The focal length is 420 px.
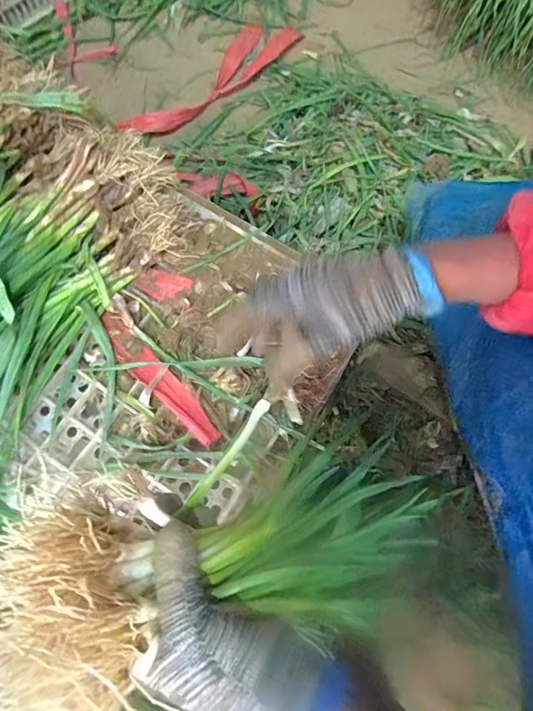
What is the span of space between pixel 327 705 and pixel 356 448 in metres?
0.554

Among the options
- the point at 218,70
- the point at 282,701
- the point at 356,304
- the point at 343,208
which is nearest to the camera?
the point at 282,701

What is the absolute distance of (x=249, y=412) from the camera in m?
0.453

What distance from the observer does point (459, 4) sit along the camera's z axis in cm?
93.9

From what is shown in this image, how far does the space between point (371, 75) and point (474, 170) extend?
396 mm

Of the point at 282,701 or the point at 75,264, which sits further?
the point at 75,264

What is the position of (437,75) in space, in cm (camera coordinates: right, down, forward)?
(40.4, -66.2, 100.6)

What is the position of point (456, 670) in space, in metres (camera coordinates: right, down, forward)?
(0.306, 0.508, 0.686)

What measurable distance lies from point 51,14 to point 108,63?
0.232m

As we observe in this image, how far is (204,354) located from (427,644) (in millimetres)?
626

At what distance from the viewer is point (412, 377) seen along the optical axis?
72.6 centimetres

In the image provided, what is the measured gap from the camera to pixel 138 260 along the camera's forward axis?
478 mm

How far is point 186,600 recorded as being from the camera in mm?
217

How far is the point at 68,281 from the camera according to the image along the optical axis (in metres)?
0.467

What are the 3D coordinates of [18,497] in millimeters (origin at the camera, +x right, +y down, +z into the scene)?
(-256, 147, 439)

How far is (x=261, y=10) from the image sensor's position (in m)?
1.045

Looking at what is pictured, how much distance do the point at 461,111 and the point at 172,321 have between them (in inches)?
33.70

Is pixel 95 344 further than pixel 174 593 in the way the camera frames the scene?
Yes

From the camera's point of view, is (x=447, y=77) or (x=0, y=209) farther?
(x=447, y=77)

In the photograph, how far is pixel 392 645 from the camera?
2.331 ft

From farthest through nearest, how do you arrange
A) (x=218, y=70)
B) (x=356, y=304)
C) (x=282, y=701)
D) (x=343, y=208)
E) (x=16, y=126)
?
(x=218, y=70)
(x=343, y=208)
(x=16, y=126)
(x=356, y=304)
(x=282, y=701)

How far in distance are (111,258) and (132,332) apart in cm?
8.6

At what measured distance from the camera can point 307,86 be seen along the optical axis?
957mm
